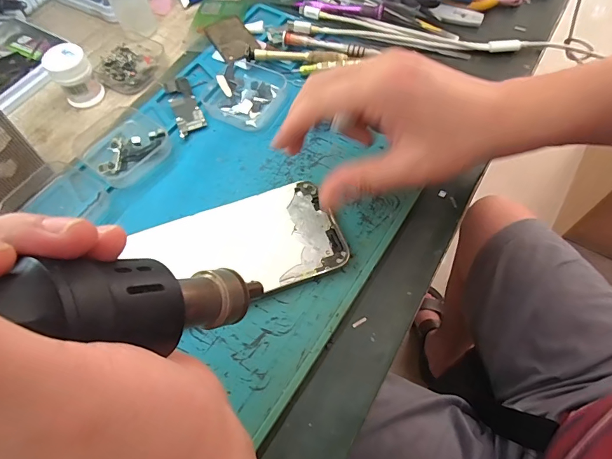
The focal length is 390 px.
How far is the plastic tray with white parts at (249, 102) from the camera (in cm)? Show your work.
Edge pixels: (202, 99), (286, 99)
True span ≈ 7.5 cm
Span in the image = 286 − 202 = 84 px
Distance from the camera = focal length × true span / span in the image = 390 × 7.5 / 84 = 34.8 cm
